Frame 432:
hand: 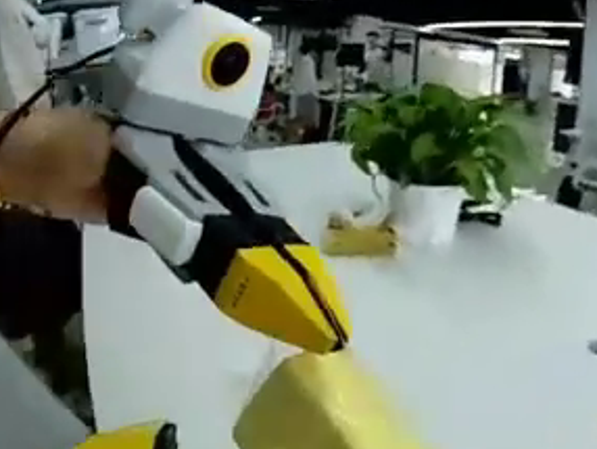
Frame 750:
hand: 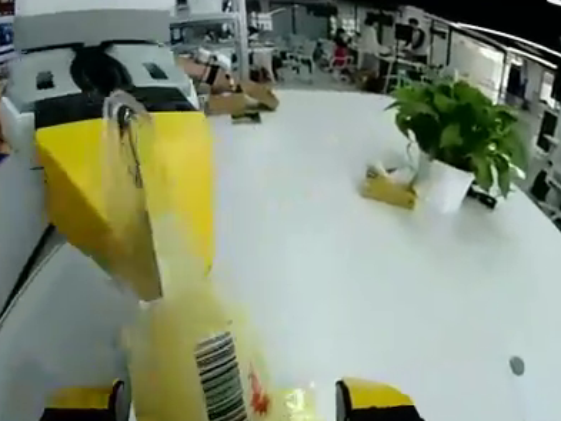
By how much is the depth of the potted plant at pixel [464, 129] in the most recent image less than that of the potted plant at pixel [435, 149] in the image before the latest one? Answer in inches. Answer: 7.3 inches.
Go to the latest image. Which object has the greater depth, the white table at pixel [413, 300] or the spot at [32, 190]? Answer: The spot at [32, 190].
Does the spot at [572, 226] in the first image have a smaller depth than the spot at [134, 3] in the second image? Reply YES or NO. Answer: NO.
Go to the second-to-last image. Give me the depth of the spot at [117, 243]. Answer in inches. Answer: 37.5 inches.
